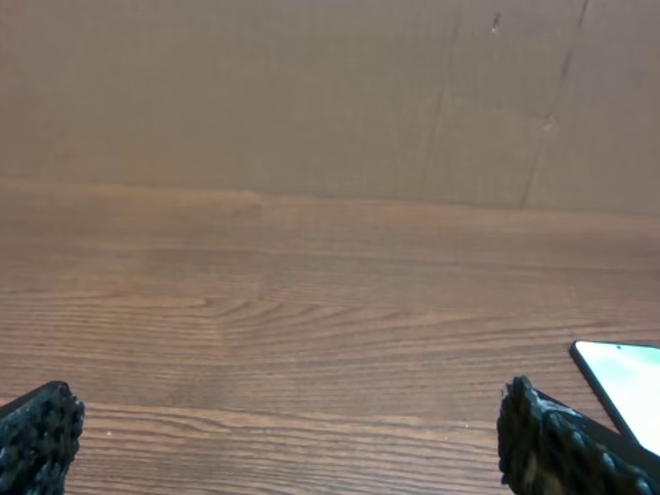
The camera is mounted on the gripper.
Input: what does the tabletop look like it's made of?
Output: brown wood, or something with a wood-grain finish
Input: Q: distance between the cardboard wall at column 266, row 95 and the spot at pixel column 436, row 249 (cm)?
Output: 28.7 centimetres.
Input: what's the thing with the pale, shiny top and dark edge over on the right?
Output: it looks like a phone or a similar flat device, partly cut off by the edge of the photo.
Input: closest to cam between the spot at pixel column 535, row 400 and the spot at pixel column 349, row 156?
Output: The spot at pixel column 535, row 400.
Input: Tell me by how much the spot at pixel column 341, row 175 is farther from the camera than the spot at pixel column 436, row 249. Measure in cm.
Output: 10.6 centimetres.
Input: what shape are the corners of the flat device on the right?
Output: the corner you can see is slightly rounded.
